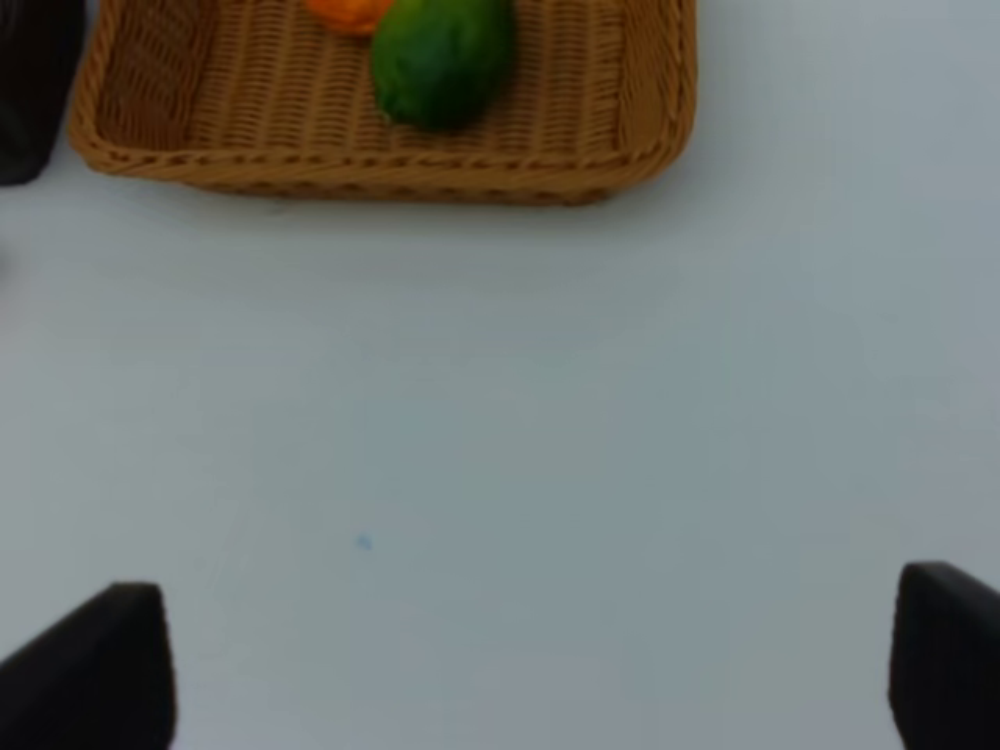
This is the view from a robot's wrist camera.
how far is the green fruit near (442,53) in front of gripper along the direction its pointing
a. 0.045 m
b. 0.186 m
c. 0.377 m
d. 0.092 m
c
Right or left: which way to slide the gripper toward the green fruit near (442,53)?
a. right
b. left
b
